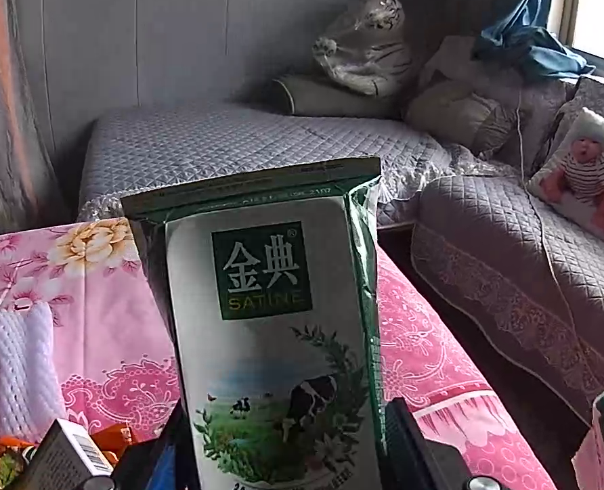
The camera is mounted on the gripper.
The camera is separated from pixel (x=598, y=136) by 42.3in.
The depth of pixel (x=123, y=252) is 18.4in.
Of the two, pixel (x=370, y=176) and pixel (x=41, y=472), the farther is pixel (x=41, y=472).
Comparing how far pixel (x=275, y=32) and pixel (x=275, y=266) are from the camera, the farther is pixel (x=275, y=32).
